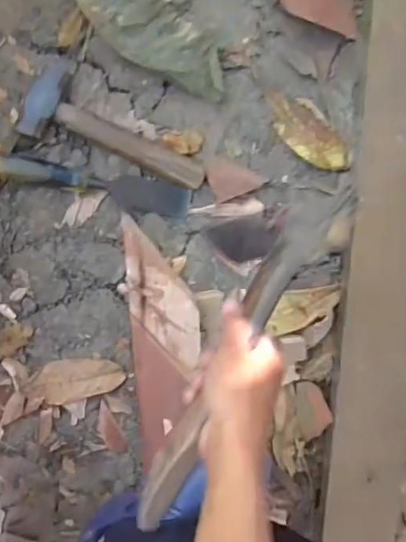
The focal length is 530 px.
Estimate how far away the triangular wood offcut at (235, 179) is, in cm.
68.8
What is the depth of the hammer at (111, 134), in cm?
66.3
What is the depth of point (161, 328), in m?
0.660
